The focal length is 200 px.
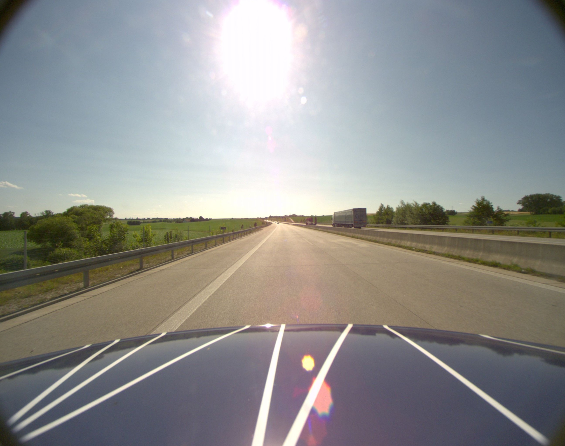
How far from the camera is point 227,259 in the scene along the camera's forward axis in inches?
376

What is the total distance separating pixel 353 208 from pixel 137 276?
120 feet

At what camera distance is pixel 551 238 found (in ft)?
48.2

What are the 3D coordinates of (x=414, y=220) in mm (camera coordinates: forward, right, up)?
(34736, 22857, 815)

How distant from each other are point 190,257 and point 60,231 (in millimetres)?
55389

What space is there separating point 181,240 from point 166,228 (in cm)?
339

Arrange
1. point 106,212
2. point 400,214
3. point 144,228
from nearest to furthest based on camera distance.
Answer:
point 144,228, point 400,214, point 106,212

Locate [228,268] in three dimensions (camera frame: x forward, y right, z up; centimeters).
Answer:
(753, -210, -164)

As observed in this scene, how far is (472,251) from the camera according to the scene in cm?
709

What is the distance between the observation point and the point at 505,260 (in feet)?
19.5

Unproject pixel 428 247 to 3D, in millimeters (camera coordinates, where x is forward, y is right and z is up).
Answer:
(9179, 6693, -1029)

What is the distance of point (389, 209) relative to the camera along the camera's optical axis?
46.8 meters

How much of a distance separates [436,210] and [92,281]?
3967 centimetres

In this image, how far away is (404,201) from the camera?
38.8 metres

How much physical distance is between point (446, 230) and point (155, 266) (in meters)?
31.9

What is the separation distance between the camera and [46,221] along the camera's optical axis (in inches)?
1707

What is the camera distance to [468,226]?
24715 millimetres

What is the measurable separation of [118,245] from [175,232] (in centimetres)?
899

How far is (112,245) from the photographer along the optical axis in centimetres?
1327

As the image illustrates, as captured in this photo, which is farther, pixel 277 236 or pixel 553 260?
pixel 277 236

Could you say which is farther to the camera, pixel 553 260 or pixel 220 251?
pixel 220 251

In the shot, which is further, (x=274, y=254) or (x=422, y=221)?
(x=422, y=221)

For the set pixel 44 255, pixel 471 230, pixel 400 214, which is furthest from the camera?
pixel 44 255
